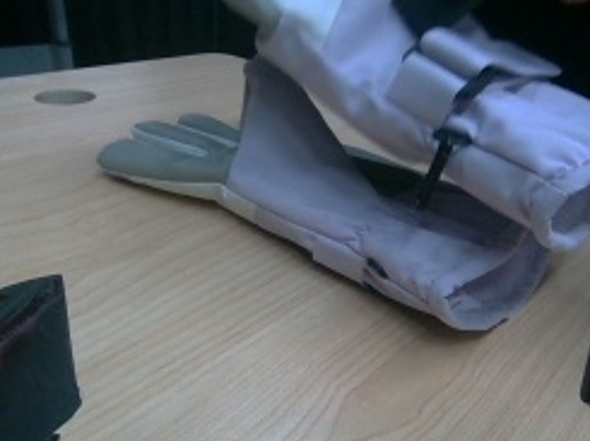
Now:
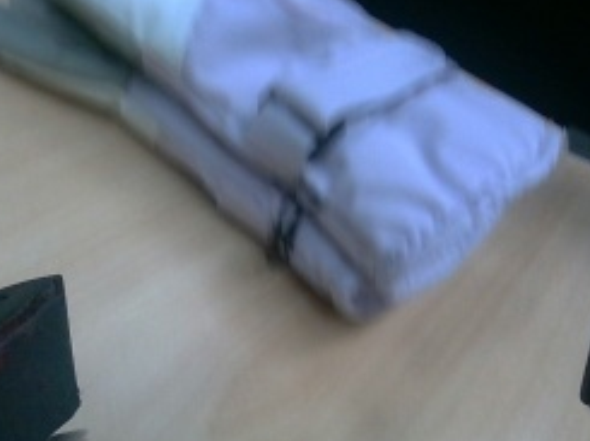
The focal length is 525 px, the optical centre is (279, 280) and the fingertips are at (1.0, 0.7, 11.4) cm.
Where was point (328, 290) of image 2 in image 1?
[427, 303]
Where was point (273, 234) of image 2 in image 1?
[366, 267]
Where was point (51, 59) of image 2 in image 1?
[165, 169]
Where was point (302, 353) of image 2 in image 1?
[412, 374]
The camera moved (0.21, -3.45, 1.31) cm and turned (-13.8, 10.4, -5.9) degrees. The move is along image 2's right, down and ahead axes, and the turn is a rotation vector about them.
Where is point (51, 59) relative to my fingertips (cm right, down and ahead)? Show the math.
In image 1: (165, 169)
Lens distortion: small
Corrected for the turn = (165, 169) rotated by (13.8, -10.4, 5.9) degrees = (65, -4)
Shift in y = -4 - 59 = -63 px
Pixels from centre = -4 - 280 = -284 px
Depth = (focal length * move down - pixels from centre * move ahead) / shift = (525 * (-3.45) - (-284) * 1.31) / (-63) = (-1811.25 - (-372.04)) / (-63) = -1439.21 / (-63) = 22.8 cm
Right of the camera = (x - centre x) * depth / focal length = (51 - 279) * 22.8 / 525 = -9.9 cm
Down from the camera = (y - centre y) * depth / focal length = (59 - 280) * 22.8 / 525 = -9.6 cm
Offset = (right, down, depth) - fingertips = (-9.9, -9.6, 22.8) - (1.0, 0.7, 11.4) = (-10.9, -10.3, 11.4) cm
If I closed now, would that point be between the fingertips? no
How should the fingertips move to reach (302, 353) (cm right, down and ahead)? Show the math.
In image 1: (412, 374)
Lens distortion: small
Corrected for the turn = (412, 374) rotated by (13.8, -10.4, 5.9) degrees = (309, 253)
Shift in y = 253 - 353 = -100 px
Pixels from centre = 253 - 280 = -27 px
Depth = (focal length * move down - pixels from centre * move ahead) / shift = (525 * (-3.45) - (-27) * 1.31) / (-100) = (-1811.25 - (-35.37)) / (-100) = -1775.88 / (-100) = 17.8 cm
Right of the camera = (x - centre x) * depth / focal length = (302 - 279) * 17.8 / 525 = 0.8 cm
Down from the camera = (y - centre y) * depth / focal length = (353 - 280) * 17.8 / 525 = 2.5 cm
Offset = (right, down, depth) - fingertips = (0.8, 2.5, 17.8) - (1.0, 0.7, 11.4) = (-0.2, 1.8, 6.4) cm
If I closed now, would that point be between the fingertips? no
